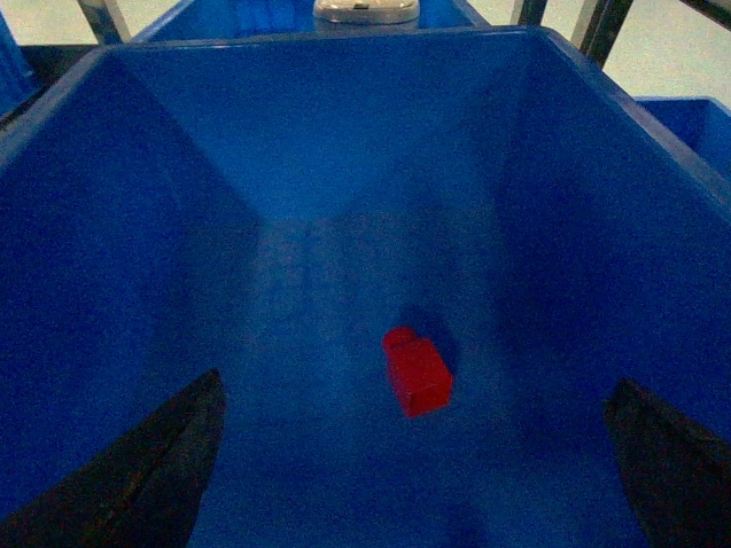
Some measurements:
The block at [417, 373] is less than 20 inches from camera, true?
Yes.
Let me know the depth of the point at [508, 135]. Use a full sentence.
The distance between the lens and the point at [508, 135] is 42.3 centimetres.
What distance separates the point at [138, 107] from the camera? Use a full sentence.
Seen from the camera, the point at [138, 107] lies at a depth of 36.7 centimetres.
